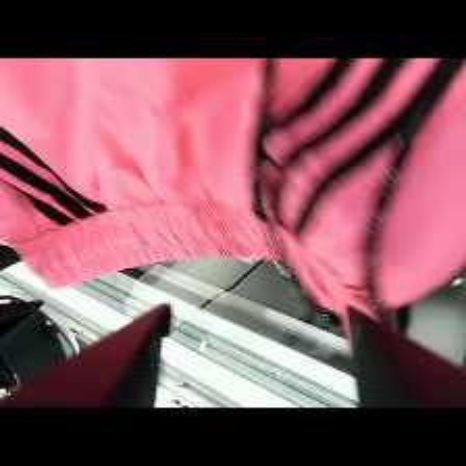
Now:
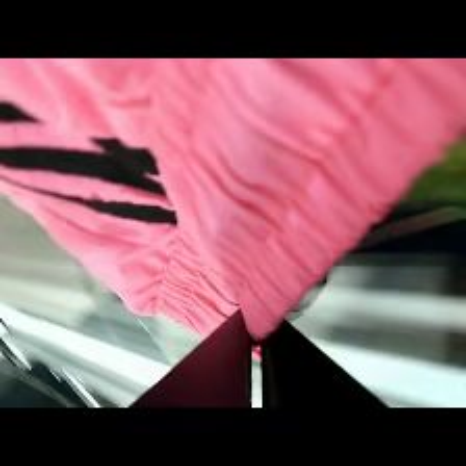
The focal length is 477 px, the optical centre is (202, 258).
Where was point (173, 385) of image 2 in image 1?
on the gripper
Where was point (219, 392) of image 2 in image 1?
on the gripper
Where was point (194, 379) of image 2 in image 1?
on the gripper
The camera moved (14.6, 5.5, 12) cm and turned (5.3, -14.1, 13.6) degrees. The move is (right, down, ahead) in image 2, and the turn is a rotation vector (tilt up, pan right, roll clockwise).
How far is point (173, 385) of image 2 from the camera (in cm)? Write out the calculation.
In image 1: it moves with the camera, so can't triangulate
Depth ≈ 10.7 cm
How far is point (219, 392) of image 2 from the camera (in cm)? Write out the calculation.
In image 1: it moves with the camera, so can't triangulate
Depth ≈ 10.5 cm
